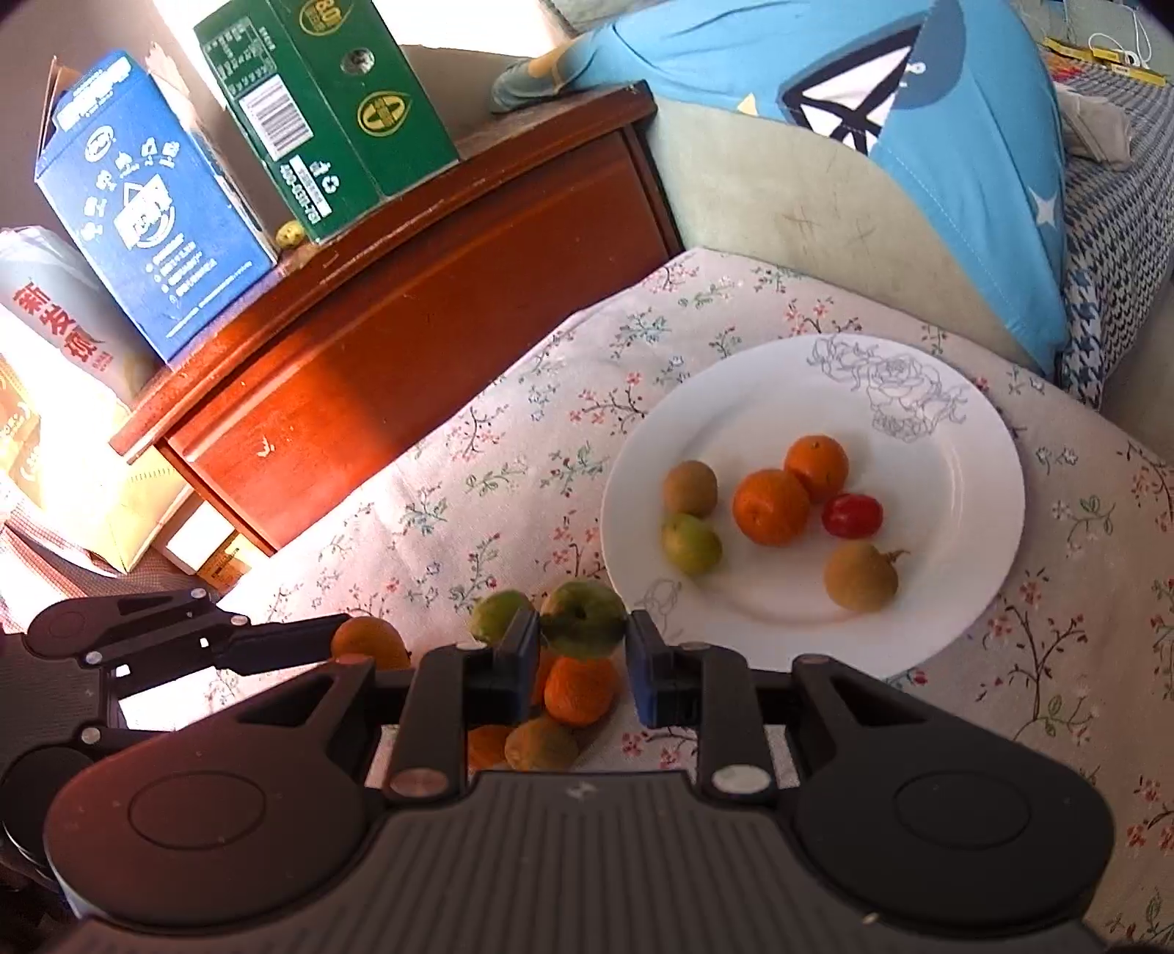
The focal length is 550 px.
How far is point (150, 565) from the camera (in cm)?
45.3
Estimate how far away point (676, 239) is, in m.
0.44
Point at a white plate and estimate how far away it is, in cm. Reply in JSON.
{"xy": [927, 445], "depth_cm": 22.1}
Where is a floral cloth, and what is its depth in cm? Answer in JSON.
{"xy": [540, 432], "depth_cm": 36.3}
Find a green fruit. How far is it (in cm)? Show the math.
Pixel: (585, 617)
Edge pixels: (584, 580), (584, 658)
Apparent span = 658 - 580 = 78 px
True span ~ 2.2 cm
Depth = focal length * true span / apparent span = 550 * 2.2 / 78 = 15.5 cm
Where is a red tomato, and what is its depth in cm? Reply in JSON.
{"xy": [850, 514], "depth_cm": 20.5}
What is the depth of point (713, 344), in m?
0.34
